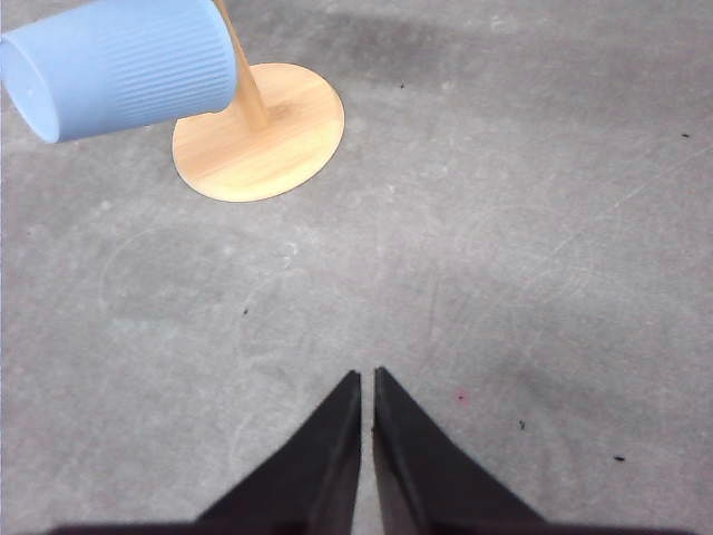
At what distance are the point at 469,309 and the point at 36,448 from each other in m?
0.294

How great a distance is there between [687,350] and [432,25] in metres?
0.352

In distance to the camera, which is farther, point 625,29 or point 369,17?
point 369,17

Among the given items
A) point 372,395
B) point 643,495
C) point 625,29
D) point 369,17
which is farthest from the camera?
point 369,17

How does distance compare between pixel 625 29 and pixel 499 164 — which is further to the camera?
pixel 625 29

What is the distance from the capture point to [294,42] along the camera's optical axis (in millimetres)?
492

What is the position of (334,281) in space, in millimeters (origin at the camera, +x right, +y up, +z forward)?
(-22, -11, 355)

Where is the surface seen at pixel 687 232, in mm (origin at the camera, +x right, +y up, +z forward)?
(212, 22, 334)

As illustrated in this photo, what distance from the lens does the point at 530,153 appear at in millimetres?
385

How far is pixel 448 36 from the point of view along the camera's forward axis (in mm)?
464

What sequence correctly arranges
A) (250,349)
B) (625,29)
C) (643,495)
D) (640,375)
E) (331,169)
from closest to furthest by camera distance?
(643,495) → (640,375) → (250,349) → (331,169) → (625,29)

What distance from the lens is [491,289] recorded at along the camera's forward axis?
0.334m

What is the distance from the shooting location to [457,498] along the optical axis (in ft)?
0.236

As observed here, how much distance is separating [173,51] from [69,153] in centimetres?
24.1

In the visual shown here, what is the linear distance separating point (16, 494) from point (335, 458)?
0.332m

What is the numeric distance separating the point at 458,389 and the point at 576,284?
0.104m

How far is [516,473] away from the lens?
27.9 cm

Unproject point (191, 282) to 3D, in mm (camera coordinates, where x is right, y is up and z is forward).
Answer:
(-129, -12, 372)

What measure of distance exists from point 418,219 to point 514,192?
0.238 feet

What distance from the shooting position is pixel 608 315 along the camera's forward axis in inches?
12.36

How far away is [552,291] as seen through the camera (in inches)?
12.87

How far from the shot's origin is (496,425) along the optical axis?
11.51 inches

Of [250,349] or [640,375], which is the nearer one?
[640,375]
